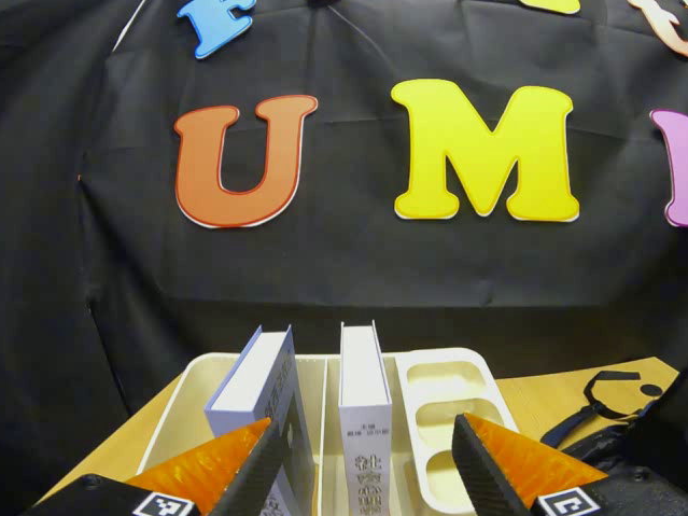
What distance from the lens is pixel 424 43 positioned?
0.524 m

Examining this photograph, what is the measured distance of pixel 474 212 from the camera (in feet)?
1.785

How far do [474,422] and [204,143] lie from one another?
670 millimetres

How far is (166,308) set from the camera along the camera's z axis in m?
0.634

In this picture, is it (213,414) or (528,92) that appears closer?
(213,414)

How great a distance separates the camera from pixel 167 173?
60.4cm

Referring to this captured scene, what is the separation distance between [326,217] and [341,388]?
42.3cm

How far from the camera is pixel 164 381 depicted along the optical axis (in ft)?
2.215

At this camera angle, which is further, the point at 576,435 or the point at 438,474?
the point at 576,435

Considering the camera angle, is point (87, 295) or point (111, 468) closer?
point (111, 468)

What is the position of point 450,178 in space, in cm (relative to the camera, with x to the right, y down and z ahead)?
(17.9, -15.7, 54.7)

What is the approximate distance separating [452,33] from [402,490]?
0.853 meters

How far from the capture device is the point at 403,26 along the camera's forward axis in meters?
0.527

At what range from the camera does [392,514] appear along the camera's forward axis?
27.4 centimetres

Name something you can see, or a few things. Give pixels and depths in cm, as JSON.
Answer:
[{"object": "white rack", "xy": [447, 384], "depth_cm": 32.4}]

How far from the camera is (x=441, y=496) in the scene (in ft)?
0.657

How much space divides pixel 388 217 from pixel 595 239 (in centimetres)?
39.2

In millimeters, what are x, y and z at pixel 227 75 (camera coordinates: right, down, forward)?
(-247, -435, 589)
